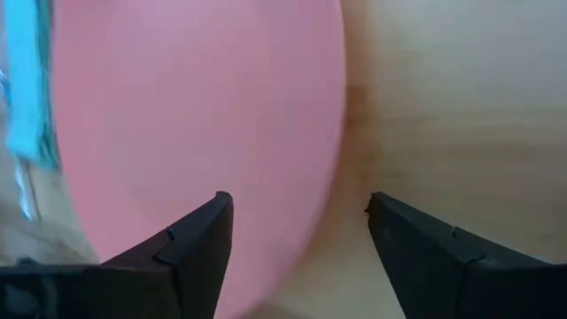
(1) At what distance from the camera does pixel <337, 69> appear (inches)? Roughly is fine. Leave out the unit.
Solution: 4
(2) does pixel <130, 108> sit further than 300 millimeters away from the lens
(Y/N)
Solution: N.
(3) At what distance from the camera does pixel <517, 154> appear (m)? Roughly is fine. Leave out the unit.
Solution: 0.08
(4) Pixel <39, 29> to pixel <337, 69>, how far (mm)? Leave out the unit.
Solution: 289
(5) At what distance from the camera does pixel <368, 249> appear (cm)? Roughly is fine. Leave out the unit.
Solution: 10
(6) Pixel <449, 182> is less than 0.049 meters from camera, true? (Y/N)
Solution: N.
